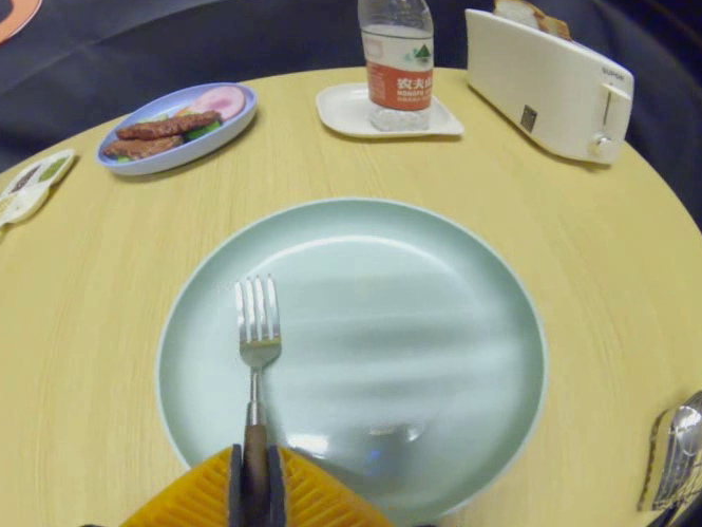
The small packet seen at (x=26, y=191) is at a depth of 30 cm.
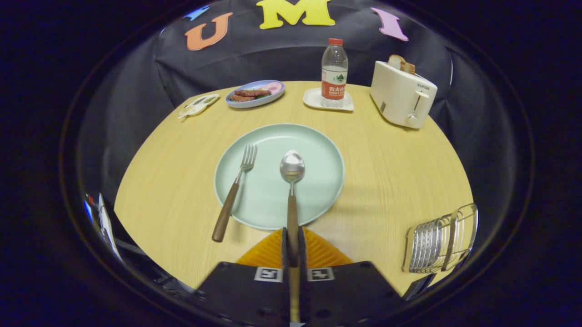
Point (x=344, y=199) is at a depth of 20 cm.
